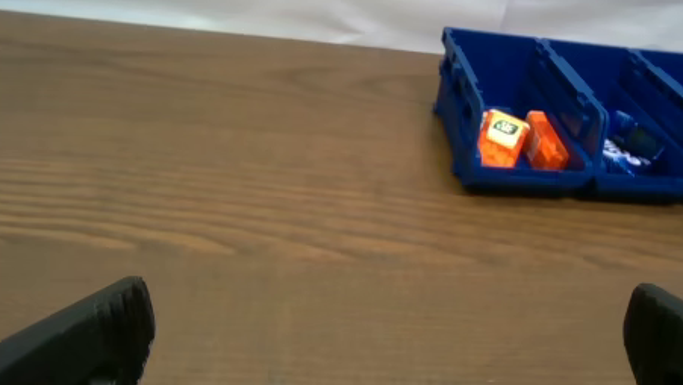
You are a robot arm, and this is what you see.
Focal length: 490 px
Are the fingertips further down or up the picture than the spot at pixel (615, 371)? Up.
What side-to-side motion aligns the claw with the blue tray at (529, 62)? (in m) 0.122 metres right.
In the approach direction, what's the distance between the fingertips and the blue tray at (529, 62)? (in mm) Approx. 401 millimetres.
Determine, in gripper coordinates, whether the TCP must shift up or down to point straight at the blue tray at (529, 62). Down.
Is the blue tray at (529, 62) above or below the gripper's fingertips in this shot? Above.
